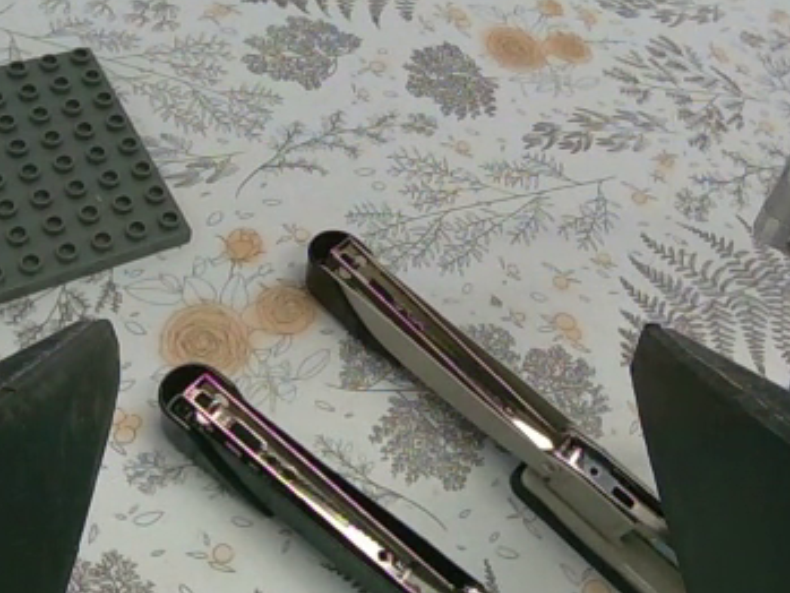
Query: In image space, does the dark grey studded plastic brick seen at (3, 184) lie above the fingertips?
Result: yes
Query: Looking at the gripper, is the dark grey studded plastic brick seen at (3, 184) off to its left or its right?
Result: left
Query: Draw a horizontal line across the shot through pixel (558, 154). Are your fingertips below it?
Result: yes
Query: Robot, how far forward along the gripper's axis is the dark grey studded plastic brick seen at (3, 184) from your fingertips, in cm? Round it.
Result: 19
